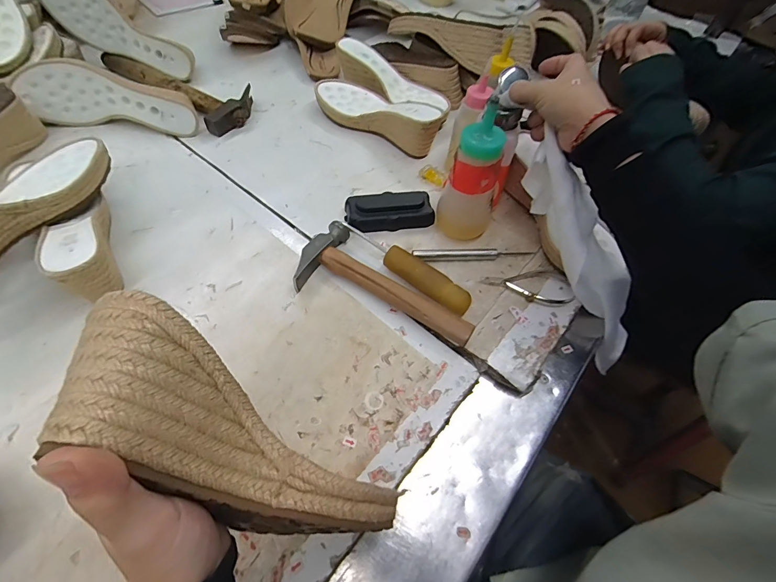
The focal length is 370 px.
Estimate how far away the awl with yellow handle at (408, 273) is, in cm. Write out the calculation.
Edge pixels: (344, 223), (468, 309)
Real size: about 16.7 cm
Size in the image = sqrt((468 - 344)^2 + (309 - 223)^2) = 151 px
Distance = focal length * real size / size in the image = 370 * 16.7 / 151 = 40.9 cm
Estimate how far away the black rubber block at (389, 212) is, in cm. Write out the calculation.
Edge pixels: (344, 217), (435, 213)
Real size: about 11.3 cm
Size in the image = sqrt((435 - 344)^2 + (217 - 213)^2) = 91 px
Distance = focal length * real size / size in the image = 370 * 11.3 / 91 = 45.9 cm
